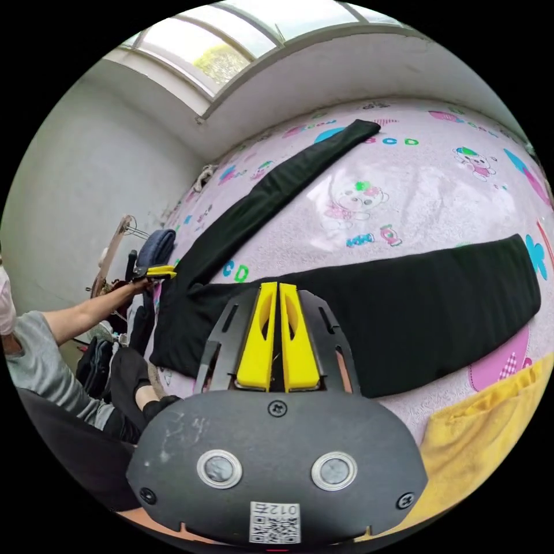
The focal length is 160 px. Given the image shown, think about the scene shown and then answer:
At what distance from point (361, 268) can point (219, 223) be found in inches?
43.82

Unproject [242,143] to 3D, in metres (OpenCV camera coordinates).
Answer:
(-0.730, -2.774, 2.467)

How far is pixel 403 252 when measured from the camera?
1.445 feet

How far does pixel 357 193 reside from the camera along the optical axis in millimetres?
631

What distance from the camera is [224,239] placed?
1047mm

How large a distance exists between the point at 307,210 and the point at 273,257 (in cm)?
29.9

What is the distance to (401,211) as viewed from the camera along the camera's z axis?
0.483m

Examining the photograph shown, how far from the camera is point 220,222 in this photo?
3.856 feet

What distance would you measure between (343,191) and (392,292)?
0.555 metres

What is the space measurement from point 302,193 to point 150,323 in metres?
2.029

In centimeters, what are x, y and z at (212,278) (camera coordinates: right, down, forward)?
(-44.3, -3.4, 103.3)

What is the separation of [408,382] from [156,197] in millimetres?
4540

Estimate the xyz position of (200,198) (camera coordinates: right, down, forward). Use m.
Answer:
(-1.231, -1.337, 2.178)

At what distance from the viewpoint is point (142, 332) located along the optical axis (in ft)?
4.718

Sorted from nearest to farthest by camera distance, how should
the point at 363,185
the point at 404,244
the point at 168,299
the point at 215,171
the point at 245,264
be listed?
the point at 404,244 < the point at 363,185 < the point at 245,264 < the point at 168,299 < the point at 215,171

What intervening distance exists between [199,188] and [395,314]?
3294 mm

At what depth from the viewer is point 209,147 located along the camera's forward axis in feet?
8.874

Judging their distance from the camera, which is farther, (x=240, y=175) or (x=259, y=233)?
(x=240, y=175)

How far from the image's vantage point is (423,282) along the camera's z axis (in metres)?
0.338

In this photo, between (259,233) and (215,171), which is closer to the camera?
(259,233)

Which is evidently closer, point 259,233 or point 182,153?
point 259,233

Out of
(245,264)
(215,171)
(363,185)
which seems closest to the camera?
(363,185)

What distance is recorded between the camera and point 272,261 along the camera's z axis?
77.7cm
